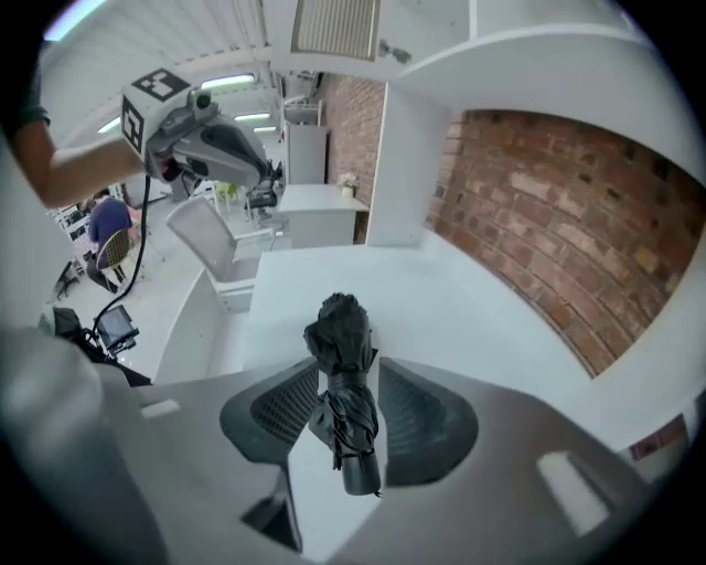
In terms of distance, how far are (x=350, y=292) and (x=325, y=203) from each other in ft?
3.213

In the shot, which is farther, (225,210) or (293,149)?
(225,210)

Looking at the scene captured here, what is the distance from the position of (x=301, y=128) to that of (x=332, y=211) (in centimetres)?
171.8

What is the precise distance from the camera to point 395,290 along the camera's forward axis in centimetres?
42.5

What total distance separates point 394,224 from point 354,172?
1073mm

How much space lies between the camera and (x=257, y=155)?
0.151 m

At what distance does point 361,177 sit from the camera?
1.241 meters

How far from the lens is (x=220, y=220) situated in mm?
839

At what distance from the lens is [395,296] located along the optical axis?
40.8 cm

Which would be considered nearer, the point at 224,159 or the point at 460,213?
the point at 224,159

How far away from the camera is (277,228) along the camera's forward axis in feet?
8.650

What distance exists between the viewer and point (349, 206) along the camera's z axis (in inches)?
44.65

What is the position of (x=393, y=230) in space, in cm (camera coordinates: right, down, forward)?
(15.9, -18.3, 60.2)

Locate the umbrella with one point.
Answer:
(340, 331)

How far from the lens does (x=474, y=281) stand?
0.425 meters

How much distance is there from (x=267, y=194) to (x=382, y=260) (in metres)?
2.594

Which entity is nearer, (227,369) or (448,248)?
(227,369)

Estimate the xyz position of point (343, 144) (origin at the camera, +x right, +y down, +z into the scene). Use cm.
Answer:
(-7.4, -142.4, 148.3)
